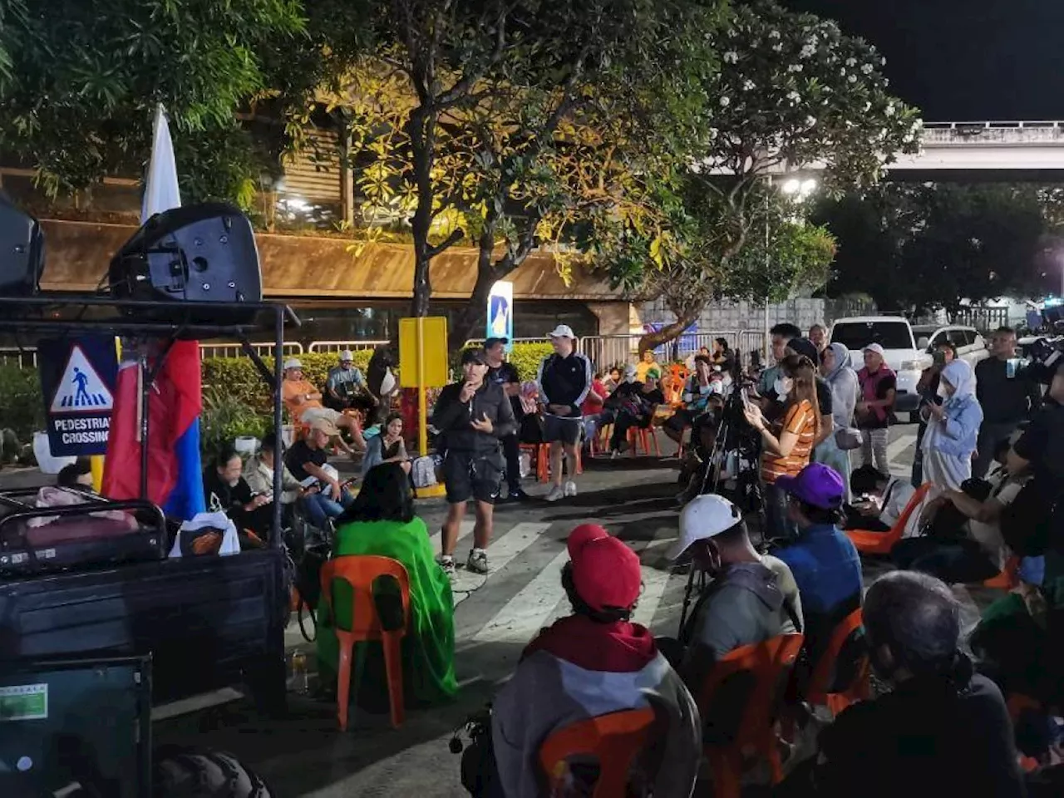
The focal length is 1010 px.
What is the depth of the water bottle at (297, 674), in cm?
565.2
